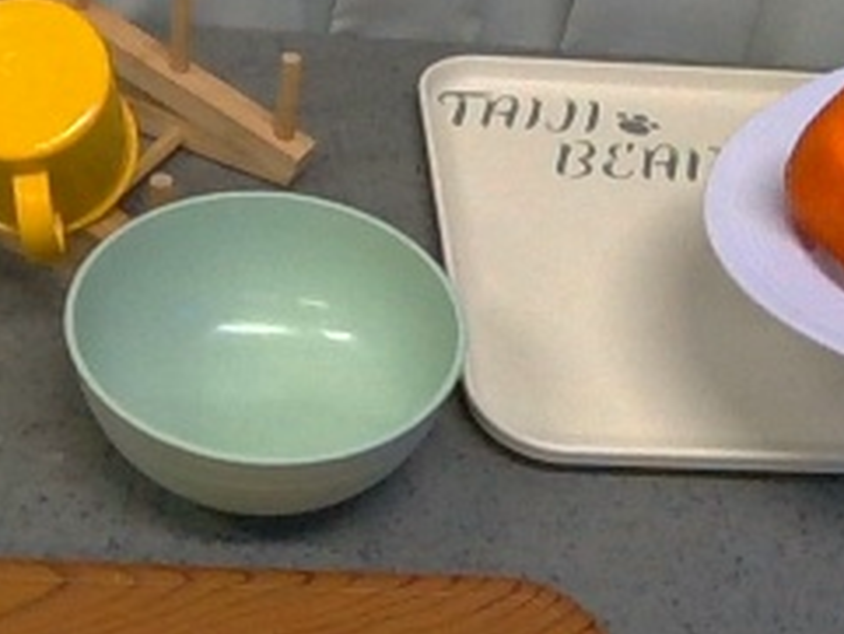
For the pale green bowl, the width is 13.2 cm.
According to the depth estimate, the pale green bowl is 53.0 cm from the camera.
